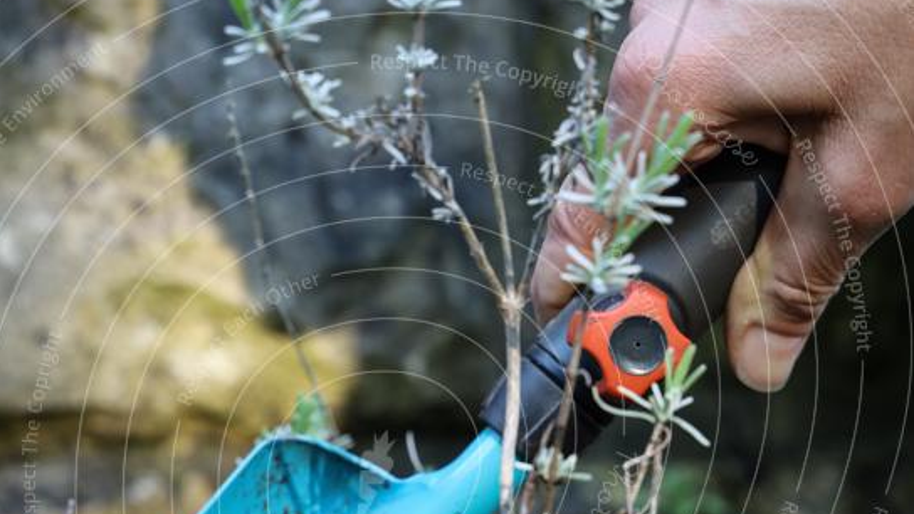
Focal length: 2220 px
Of pixel (x=51, y=153) and the black trowel handle located at (x=647, y=303), the lower depth value goes to the black trowel handle located at (x=647, y=303).
Looking at the orange grip on handle located at (x=629, y=340) and pixel (x=609, y=150), the one further back is the orange grip on handle located at (x=629, y=340).
A string stretched from the black trowel handle located at (x=647, y=303) to the orange grip on handle located at (x=629, y=340) would measure 0.010 m.
In the depth comparison of pixel (x=130, y=247) and pixel (x=434, y=504), the closer one is pixel (x=434, y=504).
A string stretched from pixel (x=609, y=150) to pixel (x=51, y=153) would measure 0.321 m.
The actual distance between pixel (x=130, y=247) and pixel (x=434, y=504) is close to 0.213 m.
